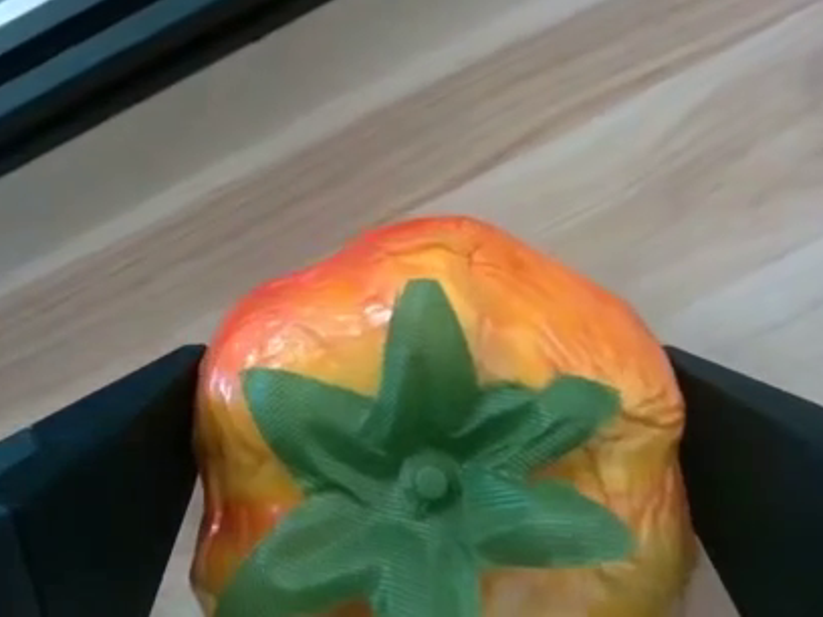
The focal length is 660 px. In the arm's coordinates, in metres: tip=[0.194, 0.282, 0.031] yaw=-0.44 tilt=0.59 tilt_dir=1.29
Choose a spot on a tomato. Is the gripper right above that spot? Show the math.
Tomato: at (438, 418)
Where the gripper would land: (431, 375)
Gap right in the image ≈ 0.002 m
Gap up in the image ≈ -0.007 m
Image right, in the arm's axes = (cos(yaw), sin(yaw)) = (cos(-0.44), sin(-0.44)) = (0.905, -0.426)
Image up, in the arm's axes = (-sin(yaw), cos(yaw)) = (0.426, 0.905)
Move = gap right × image right + gap up × image up = 0.002 × (0.905, -0.426) + (-0.007) × (0.426, 0.905) = (-0.001, -0.007) m
New position = tip + move = (0.194, 0.282) + (-0.001, -0.007) = (0.193, 0.275) m
Distance to move = √((-0.001)² + (-0.007)²) = 0.007 m
Lined up (within 0.02 m)? 0.007 < 0.02, so yes
